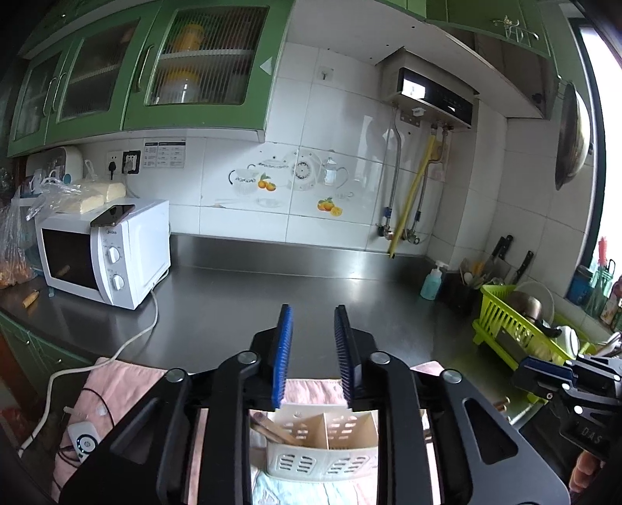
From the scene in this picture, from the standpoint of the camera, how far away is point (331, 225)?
3.021 ft

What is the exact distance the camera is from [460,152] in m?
0.827

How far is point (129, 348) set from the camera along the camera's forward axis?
1.266 feet

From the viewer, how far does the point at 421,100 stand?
0.615m

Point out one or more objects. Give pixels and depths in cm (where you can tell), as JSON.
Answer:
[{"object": "pink towel", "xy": [117, 385]}, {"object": "green dish rack", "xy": [513, 326], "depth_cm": 48.5}, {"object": "white slotted utensil caddy", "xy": [323, 462]}, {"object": "soap bottle", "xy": [432, 284], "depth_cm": 88.5}, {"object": "phone", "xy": [113, 216], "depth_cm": 42.5}, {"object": "white microwave", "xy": [105, 256]}]

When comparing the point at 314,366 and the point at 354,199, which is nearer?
the point at 314,366

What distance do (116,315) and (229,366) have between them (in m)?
0.652

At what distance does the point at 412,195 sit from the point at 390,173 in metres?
0.128

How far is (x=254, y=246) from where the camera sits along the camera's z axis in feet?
2.852

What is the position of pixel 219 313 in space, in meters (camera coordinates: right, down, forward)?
(-0.259, 0.172, 0.609)

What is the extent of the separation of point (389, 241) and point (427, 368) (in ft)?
1.982

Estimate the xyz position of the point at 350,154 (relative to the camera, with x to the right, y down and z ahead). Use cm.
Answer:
(13.7, -35.9, 83.5)

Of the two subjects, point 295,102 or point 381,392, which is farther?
point 295,102

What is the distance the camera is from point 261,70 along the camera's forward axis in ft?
1.344

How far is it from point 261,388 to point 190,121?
0.550 metres

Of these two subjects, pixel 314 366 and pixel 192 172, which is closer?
pixel 314 366

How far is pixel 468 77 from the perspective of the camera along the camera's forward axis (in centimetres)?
54.1

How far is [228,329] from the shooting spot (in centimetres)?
55.5
